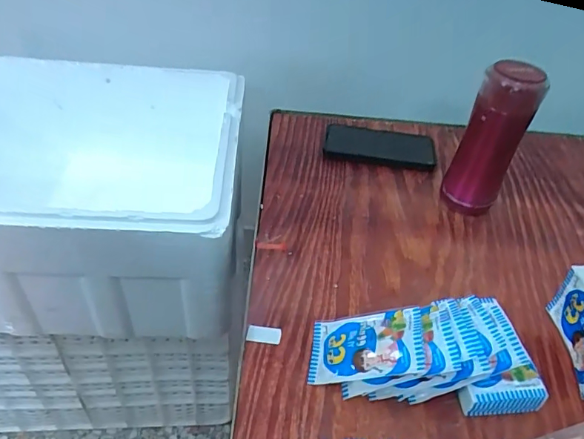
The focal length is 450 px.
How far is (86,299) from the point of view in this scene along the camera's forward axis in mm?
589

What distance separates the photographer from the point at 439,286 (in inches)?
19.80

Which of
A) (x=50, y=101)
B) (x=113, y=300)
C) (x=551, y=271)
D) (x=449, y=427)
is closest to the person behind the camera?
(x=449, y=427)

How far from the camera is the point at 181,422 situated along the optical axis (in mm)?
983

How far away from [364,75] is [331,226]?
1.878 feet

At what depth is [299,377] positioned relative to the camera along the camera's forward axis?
0.406 m

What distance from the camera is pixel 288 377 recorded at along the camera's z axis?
404 millimetres

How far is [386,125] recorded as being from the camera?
754mm

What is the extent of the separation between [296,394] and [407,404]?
9.8cm

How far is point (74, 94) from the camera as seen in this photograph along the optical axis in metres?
0.832

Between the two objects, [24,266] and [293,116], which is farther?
[293,116]

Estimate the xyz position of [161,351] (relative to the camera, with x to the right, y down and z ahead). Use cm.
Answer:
(-22.9, 23.1, 78.5)

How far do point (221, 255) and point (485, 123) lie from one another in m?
0.345

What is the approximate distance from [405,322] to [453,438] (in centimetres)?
10.2

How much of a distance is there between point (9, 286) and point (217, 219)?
0.285m

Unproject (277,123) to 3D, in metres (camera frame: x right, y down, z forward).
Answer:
(-0.024, -0.161, 0.750)

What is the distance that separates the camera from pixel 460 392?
1.279 feet

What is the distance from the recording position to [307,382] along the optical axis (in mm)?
405

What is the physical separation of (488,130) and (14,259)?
0.580 meters

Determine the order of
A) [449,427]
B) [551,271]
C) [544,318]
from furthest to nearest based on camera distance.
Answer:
[551,271] > [544,318] > [449,427]

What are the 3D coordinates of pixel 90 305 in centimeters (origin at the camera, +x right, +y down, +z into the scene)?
(-26.8, 11.4, 59.7)

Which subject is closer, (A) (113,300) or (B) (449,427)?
(B) (449,427)

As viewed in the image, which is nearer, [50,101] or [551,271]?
[551,271]
